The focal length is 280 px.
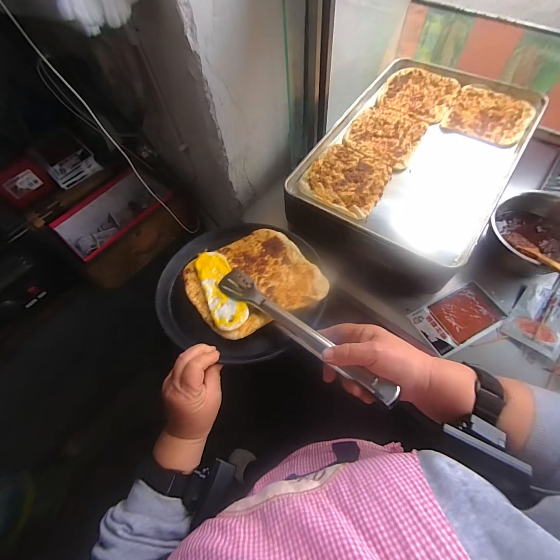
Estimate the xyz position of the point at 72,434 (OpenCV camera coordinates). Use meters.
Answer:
(-0.790, 0.590, 1.079)

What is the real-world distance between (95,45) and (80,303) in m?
0.724

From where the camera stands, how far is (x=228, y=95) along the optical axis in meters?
0.551

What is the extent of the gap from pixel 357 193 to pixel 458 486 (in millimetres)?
543

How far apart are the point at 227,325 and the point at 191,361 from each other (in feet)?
0.232

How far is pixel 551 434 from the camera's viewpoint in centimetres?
25.0

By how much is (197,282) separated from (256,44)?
0.466m

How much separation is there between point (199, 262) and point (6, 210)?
30.54 inches

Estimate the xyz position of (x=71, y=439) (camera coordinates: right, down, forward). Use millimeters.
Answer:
(-795, 607, 1079)

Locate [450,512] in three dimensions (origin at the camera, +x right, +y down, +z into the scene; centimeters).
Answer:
(12.4, 16.8, 20.5)

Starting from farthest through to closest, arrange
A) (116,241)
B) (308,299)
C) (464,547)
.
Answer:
(116,241), (308,299), (464,547)

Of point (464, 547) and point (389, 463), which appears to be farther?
point (389, 463)

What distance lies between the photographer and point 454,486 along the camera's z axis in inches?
8.52

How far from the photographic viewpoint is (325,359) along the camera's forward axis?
0.316 meters

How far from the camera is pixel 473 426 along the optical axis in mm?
260

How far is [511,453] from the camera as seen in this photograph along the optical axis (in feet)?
0.832

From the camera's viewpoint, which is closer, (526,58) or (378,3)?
(526,58)

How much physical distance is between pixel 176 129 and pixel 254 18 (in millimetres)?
279

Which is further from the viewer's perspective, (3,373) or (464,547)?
(3,373)

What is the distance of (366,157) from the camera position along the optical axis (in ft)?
2.240

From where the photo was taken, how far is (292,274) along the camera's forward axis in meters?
0.439

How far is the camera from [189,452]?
342mm

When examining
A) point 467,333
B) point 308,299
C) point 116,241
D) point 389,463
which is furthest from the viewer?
point 116,241
